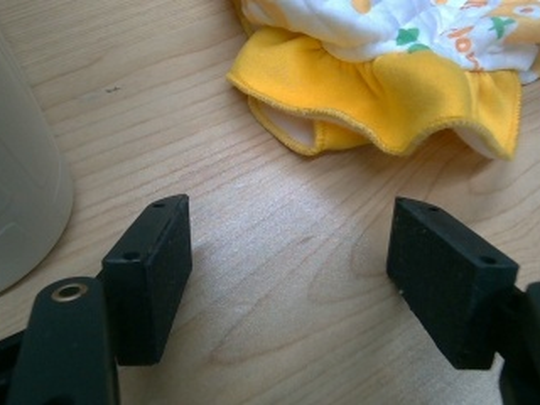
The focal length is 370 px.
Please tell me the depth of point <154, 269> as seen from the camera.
approximately 67 mm
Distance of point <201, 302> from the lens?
approximately 102 mm
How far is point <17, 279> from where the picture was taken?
approximately 98 mm
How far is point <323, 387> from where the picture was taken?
approximately 93 mm
